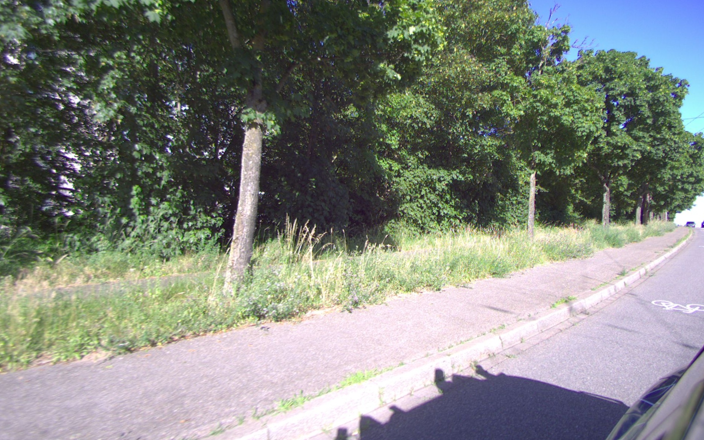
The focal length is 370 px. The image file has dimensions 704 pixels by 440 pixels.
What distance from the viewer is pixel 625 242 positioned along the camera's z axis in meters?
17.0

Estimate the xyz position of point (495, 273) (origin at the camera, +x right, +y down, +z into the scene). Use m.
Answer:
(3.22, 1.16, 8.42)

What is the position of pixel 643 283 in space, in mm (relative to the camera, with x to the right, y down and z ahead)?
(6715, 1406, 8634)

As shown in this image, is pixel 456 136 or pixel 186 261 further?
pixel 456 136

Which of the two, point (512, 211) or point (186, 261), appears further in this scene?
point (512, 211)

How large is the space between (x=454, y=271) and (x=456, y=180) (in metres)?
10.2

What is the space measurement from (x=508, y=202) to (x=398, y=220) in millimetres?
10744

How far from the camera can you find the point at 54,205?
65.7 feet

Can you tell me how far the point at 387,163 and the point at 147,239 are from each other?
8.01 meters

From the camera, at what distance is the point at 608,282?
305 inches

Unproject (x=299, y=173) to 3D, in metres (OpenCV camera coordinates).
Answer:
(-1.60, -1.39, 11.52)

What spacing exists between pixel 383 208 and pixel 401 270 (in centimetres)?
692

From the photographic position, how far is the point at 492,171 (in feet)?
56.2

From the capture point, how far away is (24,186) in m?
16.2

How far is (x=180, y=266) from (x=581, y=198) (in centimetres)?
3773

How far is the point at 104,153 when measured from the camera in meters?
8.18

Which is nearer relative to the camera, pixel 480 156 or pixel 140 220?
pixel 140 220

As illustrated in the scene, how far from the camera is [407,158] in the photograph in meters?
14.9

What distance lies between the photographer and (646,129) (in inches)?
739

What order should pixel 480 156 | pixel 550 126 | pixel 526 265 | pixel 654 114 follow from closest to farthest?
1. pixel 526 265
2. pixel 550 126
3. pixel 480 156
4. pixel 654 114

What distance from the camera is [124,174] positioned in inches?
309

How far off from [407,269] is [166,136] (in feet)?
22.7

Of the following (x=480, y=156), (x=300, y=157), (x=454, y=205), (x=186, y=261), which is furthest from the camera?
(x=454, y=205)
